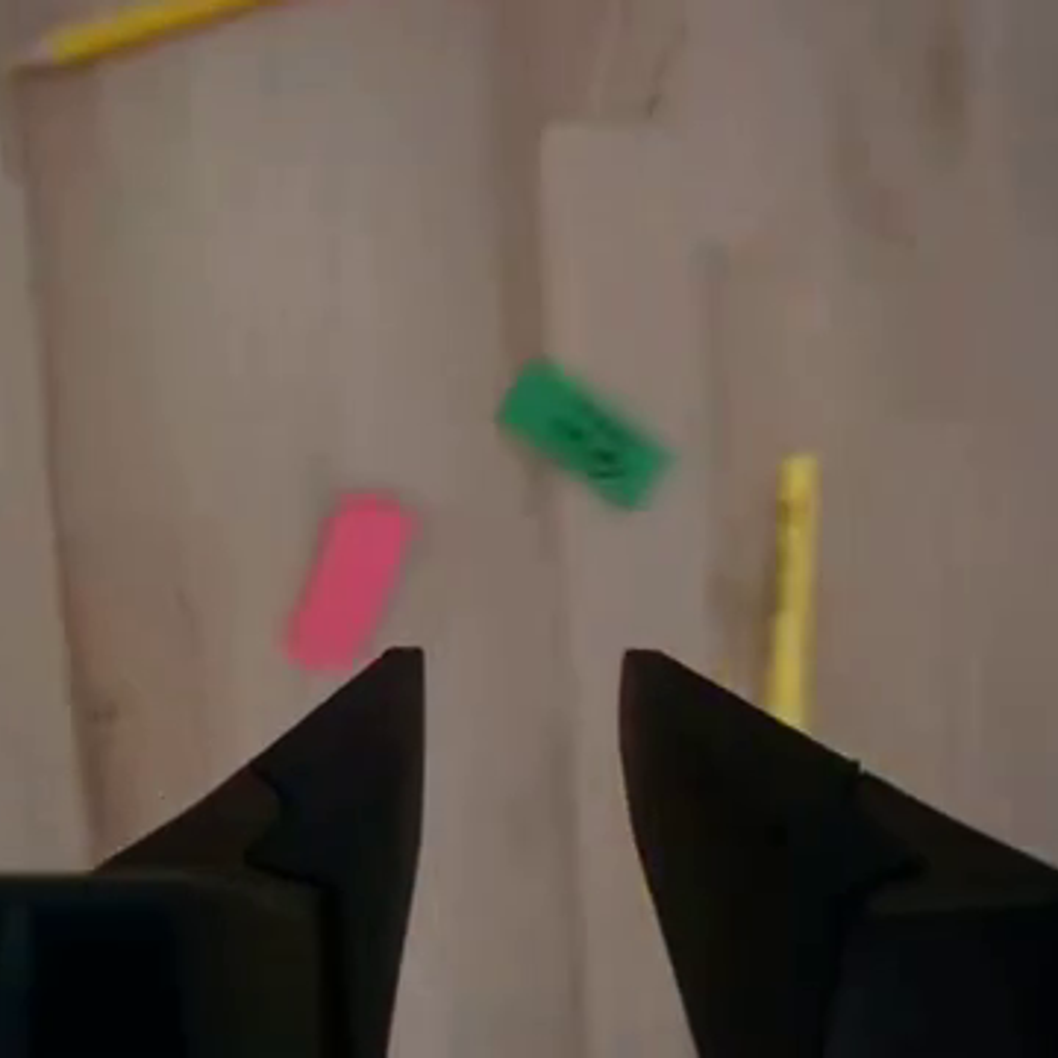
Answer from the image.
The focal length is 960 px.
how big is the green eraser seen at (553, 412) lengthwise
a) 0.025 metres
b) 0.050 metres
b)
Do you know how wide the pink eraser seen at (371, 527) is?
a) 0.045 metres
b) 0.022 metres
b)
how wide the green eraser seen at (553, 412) is?
a) 0.022 metres
b) 0.095 metres
c) 0.046 metres
a)
Could you work out the distance between the pink eraser seen at (371, 527) and the green eraser seen at (553, 412)?
a) 0.061 metres
b) 0.028 metres
c) 0.013 metres
a)
